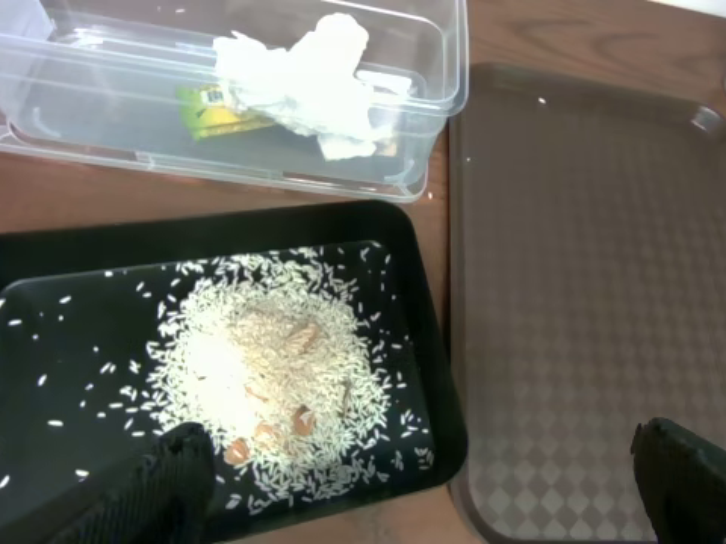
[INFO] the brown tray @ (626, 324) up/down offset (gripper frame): 5.1 inches down
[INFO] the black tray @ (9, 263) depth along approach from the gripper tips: 7.6 inches
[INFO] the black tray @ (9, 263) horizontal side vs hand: left
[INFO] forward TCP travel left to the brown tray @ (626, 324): 9.9 inches
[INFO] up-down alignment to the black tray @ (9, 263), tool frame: 2.0 inches down
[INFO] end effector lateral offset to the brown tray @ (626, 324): 6.2 inches to the right
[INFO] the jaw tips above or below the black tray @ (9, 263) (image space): below
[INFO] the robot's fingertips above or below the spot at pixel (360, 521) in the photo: above
